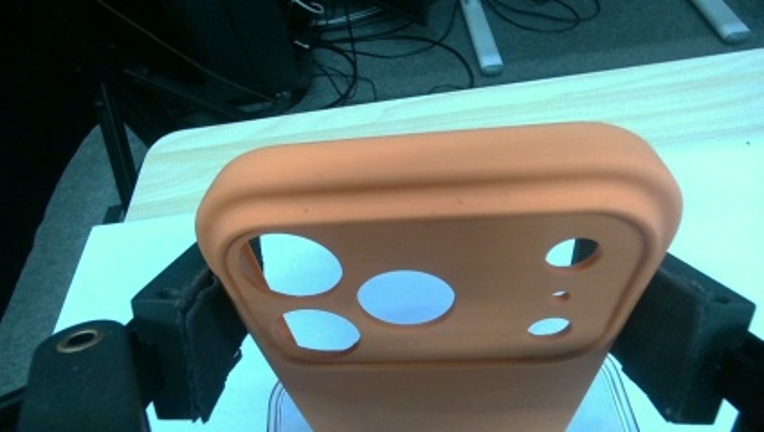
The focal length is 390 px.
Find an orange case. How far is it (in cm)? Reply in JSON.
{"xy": [453, 204], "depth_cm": 5.2}
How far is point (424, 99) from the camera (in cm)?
30.8
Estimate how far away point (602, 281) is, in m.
0.06
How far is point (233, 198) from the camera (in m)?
0.06
